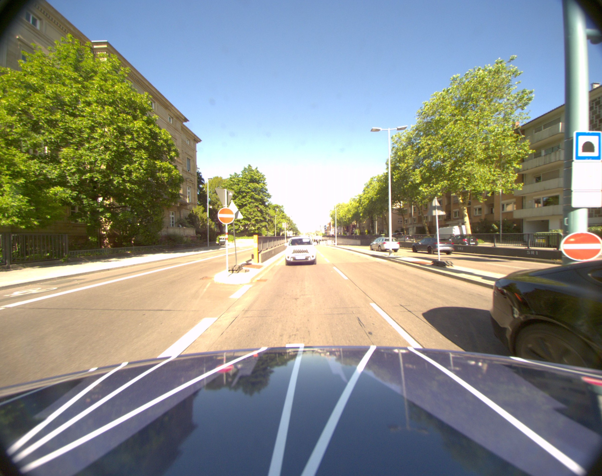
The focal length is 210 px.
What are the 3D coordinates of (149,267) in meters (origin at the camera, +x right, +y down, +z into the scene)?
(-8.33, 1.48, 11.52)

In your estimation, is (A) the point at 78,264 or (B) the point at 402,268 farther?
(A) the point at 78,264

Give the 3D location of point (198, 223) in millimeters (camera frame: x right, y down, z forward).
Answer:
(-14053, -2320, 28696)

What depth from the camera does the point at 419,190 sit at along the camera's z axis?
27.7m

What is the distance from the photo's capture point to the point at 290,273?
10052mm

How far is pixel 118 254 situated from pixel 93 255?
5.29 feet

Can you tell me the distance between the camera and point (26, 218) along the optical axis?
8.92 m

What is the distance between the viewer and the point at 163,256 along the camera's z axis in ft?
50.9

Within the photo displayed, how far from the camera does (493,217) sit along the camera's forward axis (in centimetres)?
3083

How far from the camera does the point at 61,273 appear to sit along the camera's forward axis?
28.9 ft

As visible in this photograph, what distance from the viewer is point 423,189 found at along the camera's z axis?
25.4 m

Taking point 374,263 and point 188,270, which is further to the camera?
point 374,263

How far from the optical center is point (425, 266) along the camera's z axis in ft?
30.4

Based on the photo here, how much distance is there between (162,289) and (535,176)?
126ft

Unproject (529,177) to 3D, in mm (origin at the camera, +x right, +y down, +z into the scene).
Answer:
(27627, -7649, 25681)

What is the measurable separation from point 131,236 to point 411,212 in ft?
189

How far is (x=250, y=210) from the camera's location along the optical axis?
121 ft

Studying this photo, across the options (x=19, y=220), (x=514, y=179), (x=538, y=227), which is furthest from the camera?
(x=538, y=227)

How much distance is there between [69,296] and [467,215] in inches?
1478

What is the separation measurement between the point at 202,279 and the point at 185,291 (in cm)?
184

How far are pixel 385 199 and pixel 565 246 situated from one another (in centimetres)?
3718

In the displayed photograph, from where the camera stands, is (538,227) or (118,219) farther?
(538,227)

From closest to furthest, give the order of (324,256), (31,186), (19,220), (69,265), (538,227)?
(19,220), (31,186), (69,265), (324,256), (538,227)
